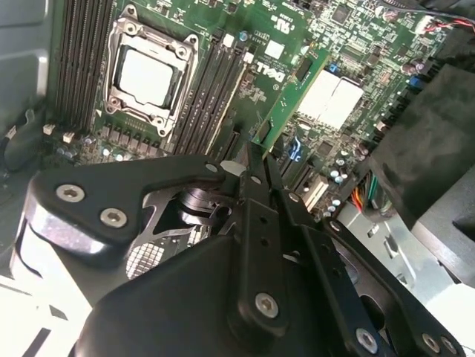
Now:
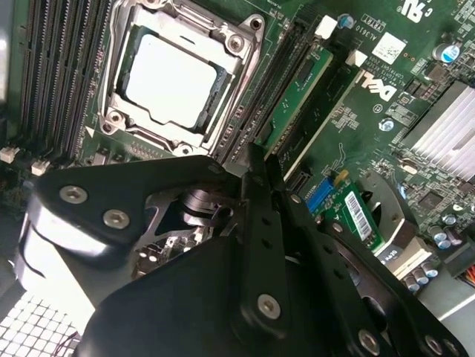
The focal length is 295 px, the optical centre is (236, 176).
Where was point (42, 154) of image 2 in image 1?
[69, 128]
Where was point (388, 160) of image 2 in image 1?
[290, 121]
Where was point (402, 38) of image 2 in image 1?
[281, 43]
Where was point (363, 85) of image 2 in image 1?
[263, 73]
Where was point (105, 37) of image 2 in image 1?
[105, 52]
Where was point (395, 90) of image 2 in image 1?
[284, 75]
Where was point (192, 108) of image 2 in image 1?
[160, 93]
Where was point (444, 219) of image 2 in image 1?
[337, 161]
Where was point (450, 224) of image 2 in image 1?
[342, 165]
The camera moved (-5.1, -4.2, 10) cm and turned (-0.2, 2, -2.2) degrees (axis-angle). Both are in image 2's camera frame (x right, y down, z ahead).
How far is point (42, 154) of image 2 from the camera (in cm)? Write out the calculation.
In image 1: (69, 128)
Lens distortion: small
Corrected for the turn = (69, 128) rotated by (0.2, -2, 2.2) degrees = (57, 119)
Parallax in y = 119 - 154 = -35 px
Pixels from centre = 119 - 176 = -57 px
Depth = (focal length · move down - pixels from centre · move ahead) / parallax = (295 · (-4.2) - (-57) · 10) / (-35) = (-1239 - (-570)) / (-35) = -669 / (-35) = 19.1 cm
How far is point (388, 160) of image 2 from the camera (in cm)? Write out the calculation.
In image 1: (290, 121)
Lens distortion: small
Corrected for the turn = (290, 121) rotated by (0.2, -2, 2.2) degrees = (282, 122)
Parallax in x = 282 - 388 = -106 px
Pixels from centre = 282 - 236 = 46 px
Depth = (focal length · move right - pixels from centre · move ahead) / parallax = (295 · (-5.1) - 46 · 10) / (-106) = (-1504.5 - 460) / (-106) = -1964.5 / (-106) = 18.5 cm
